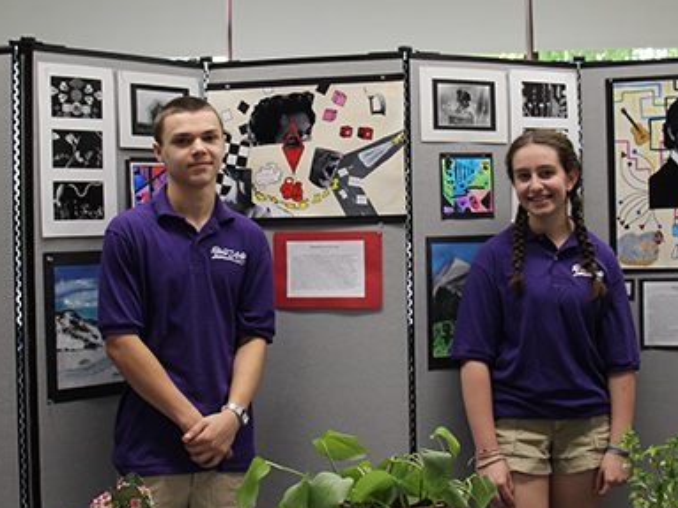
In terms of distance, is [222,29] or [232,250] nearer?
[232,250]

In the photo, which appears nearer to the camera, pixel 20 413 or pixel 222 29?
pixel 20 413

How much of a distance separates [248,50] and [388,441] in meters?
2.37

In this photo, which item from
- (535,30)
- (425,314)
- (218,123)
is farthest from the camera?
(535,30)

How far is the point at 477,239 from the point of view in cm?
304

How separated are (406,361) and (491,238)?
18.9 inches

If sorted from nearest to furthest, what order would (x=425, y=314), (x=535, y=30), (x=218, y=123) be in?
1. (x=218, y=123)
2. (x=425, y=314)
3. (x=535, y=30)

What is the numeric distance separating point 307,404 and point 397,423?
0.30m

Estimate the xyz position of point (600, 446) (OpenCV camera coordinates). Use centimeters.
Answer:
(74, 54, 266)

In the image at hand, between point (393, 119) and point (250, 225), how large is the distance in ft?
2.13

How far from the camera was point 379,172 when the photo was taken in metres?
3.01

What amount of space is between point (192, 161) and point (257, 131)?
0.62m

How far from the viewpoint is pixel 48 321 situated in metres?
2.83

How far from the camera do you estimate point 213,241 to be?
258 centimetres

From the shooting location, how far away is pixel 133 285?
2.50 metres

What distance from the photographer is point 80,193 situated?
2890 millimetres

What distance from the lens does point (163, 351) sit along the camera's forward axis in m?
2.53

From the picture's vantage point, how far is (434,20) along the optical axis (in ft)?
14.9

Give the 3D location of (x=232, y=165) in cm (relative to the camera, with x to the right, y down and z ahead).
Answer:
(-35, -29, 309)

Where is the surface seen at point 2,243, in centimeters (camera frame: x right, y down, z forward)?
(-101, -3, 282)

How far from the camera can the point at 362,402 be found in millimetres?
3028

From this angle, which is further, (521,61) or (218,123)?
(521,61)

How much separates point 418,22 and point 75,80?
2.16 m
